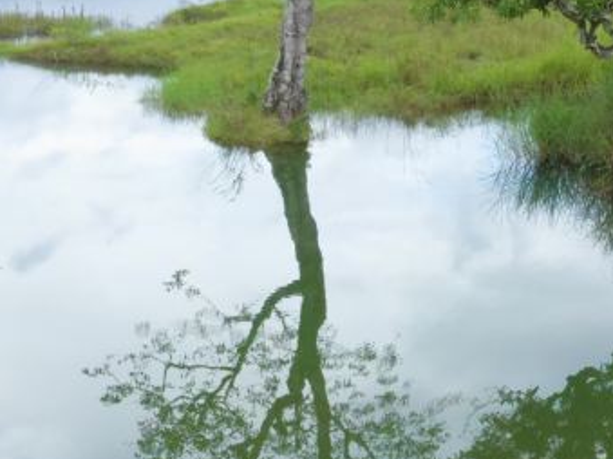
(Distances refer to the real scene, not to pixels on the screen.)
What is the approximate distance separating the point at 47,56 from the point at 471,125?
821cm

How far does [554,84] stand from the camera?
14.8 metres

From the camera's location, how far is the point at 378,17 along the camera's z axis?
20.4 m

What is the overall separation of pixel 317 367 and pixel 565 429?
1983 mm

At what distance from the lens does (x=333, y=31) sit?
1924 cm

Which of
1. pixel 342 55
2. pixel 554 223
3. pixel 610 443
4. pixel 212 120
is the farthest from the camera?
pixel 342 55

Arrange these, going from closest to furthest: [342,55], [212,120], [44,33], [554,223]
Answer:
[554,223] < [212,120] < [342,55] < [44,33]

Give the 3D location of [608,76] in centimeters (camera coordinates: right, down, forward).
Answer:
(333, -168, 1301)

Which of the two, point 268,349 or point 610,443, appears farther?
point 268,349

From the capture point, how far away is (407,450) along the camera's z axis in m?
7.53

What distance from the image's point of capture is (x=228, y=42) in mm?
19227

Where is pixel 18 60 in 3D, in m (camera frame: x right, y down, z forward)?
(-4.74, -2.79, 19.79)

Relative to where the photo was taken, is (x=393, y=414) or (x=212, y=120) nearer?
(x=393, y=414)

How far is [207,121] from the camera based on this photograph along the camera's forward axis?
14.9 m

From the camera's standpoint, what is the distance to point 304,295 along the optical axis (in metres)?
10.2

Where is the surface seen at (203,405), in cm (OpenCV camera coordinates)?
(-72, 124, 833)

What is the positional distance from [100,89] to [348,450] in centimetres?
1113

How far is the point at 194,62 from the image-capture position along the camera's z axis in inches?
721

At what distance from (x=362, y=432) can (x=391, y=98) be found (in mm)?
8179

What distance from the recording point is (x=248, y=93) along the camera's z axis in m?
15.1

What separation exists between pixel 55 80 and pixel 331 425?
11586 mm

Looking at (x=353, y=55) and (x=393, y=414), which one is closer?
(x=393, y=414)

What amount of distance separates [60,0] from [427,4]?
16.8 meters
